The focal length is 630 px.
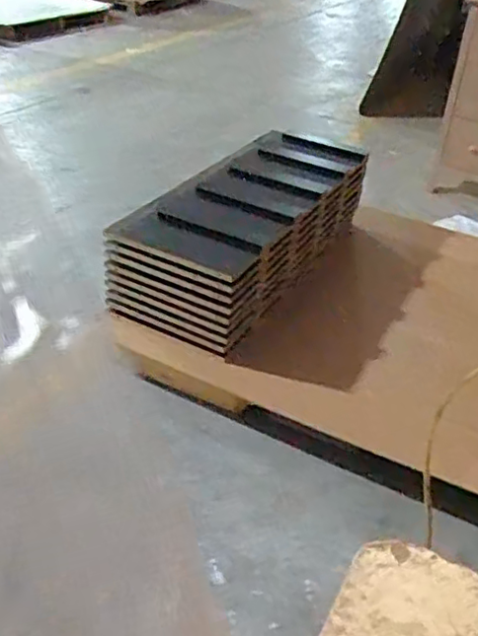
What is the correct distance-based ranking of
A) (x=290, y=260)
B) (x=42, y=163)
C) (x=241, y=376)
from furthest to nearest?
(x=42, y=163), (x=290, y=260), (x=241, y=376)

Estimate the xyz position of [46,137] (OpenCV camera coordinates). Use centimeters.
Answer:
(-80.6, -76.0, 266.3)

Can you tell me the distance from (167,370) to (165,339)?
7.6 cm

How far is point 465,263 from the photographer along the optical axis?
77.88 inches

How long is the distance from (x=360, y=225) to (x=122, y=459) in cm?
115.3

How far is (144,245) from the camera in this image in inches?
58.28

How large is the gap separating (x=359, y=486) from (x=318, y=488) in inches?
3.76

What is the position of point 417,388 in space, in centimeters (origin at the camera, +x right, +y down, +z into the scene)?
(44.4, 17.7, 155.8)

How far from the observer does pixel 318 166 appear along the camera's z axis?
76.64 inches

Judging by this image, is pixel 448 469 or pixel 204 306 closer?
pixel 448 469

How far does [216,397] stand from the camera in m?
1.549

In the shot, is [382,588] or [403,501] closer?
[382,588]

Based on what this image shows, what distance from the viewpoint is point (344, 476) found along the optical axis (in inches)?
57.55

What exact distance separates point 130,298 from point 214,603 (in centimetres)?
73.6

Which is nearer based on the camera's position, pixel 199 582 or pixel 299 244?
pixel 199 582

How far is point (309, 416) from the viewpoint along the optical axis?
1.531 m

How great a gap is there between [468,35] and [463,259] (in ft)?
3.192

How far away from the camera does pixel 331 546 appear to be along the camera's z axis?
1.311 meters

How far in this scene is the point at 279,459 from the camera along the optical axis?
4.877 ft

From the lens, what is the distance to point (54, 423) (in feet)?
4.921

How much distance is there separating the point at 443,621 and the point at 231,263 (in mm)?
1204

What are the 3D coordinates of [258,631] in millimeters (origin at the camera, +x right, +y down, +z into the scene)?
(36, 568, 1160)

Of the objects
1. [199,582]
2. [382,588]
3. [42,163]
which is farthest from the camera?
[42,163]
